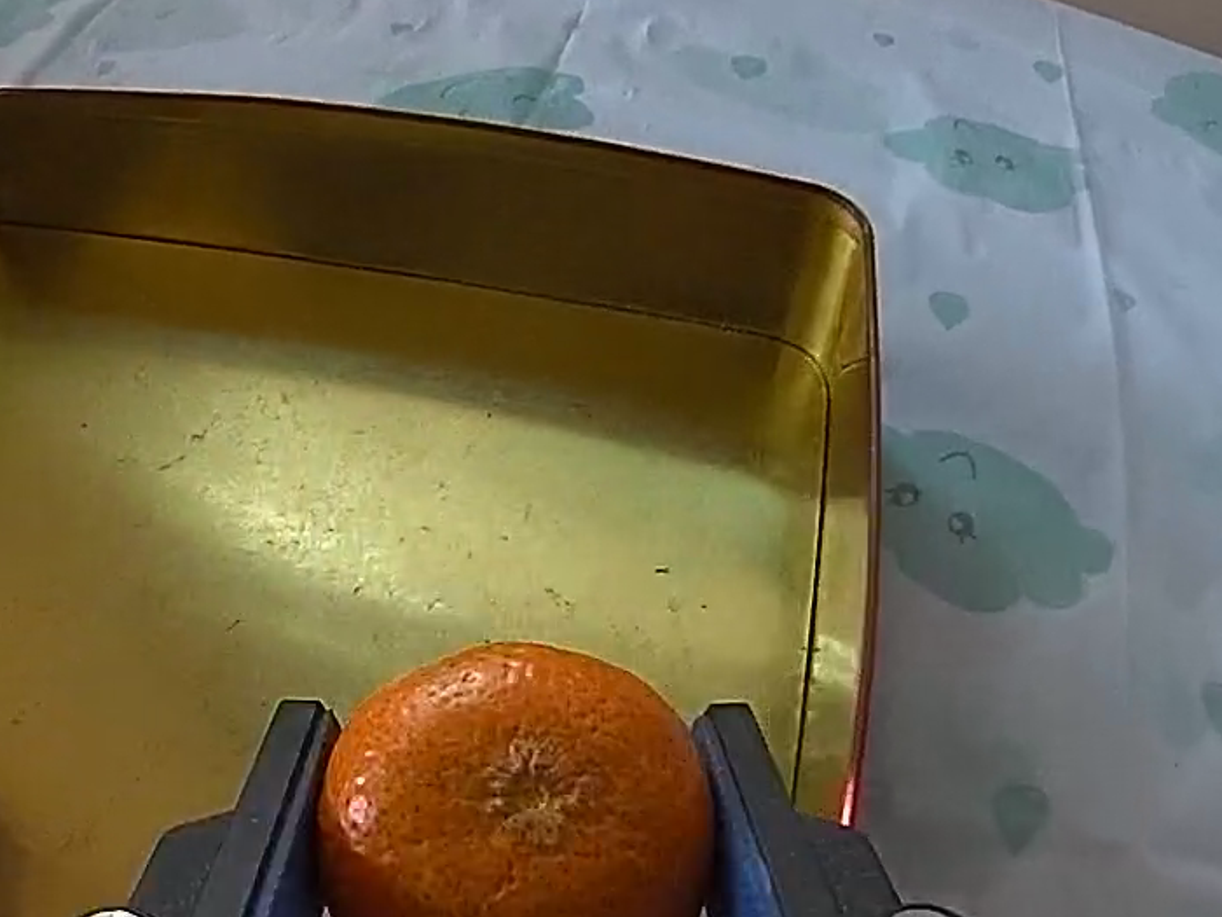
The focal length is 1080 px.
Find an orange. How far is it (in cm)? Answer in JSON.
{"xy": [514, 820], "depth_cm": 9.4}
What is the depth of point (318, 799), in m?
0.103
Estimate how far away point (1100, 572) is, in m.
0.208
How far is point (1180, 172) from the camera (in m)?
0.295
